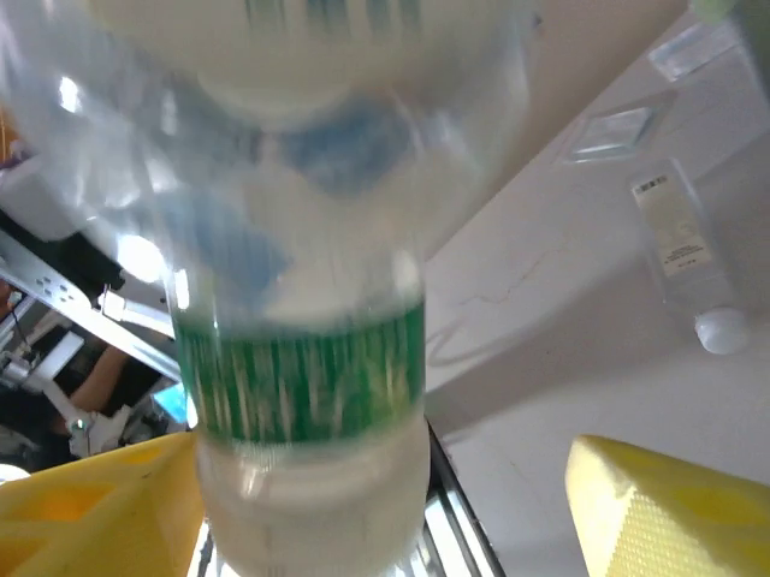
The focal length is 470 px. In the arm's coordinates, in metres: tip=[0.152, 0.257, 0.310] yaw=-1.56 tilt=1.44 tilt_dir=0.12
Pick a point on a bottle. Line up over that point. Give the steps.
Bottle: pixel (686, 259)
Going straight down, the gripper lands: below the picture
Offset right in the picture: about 0.100 m
Offset up in the picture: about 0.253 m
Picture right, in the arm's axes = (cos(yaw), sin(yaw)) = (cos(-1.56), sin(-1.56)) = (0.011, -1.000)
Picture up, in the arm's axes = (-sin(yaw), cos(yaw)) = (1.000, 0.011)
Move = offset right * picture right + offset up * picture up = 0.100 * (0.011, -1.000) + 0.253 * (1.000, 0.011) = (0.254, -0.097) m
Target = tip + move = (0.152, 0.257) + (0.254, -0.097) = (0.406, 0.160) m
Distance to move = sqrt(0.254^2 + (-0.097)^2) = 0.272 m
Lined up before the move (within 0.02 m)? 0.272 >= 0.02, so no
